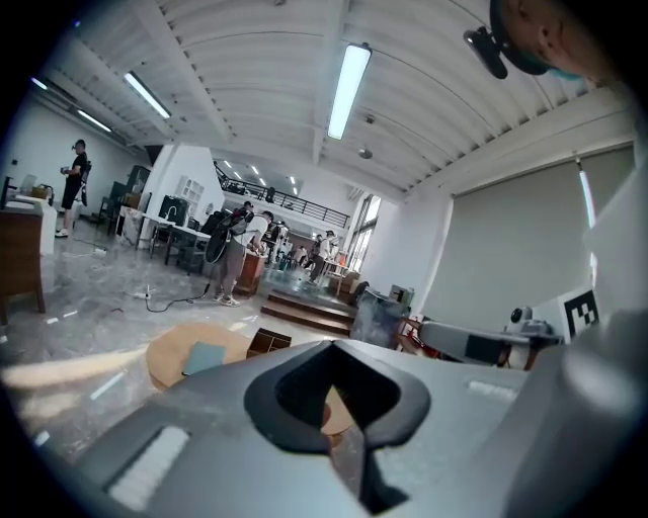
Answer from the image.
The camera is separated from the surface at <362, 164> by 7.7 feet.
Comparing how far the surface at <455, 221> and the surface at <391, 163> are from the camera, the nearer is the surface at <455, 221>.
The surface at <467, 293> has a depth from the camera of 4.1 feet.
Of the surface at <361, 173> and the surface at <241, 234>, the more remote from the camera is the surface at <361, 173>.
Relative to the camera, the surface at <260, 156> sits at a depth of 7.8 feet.
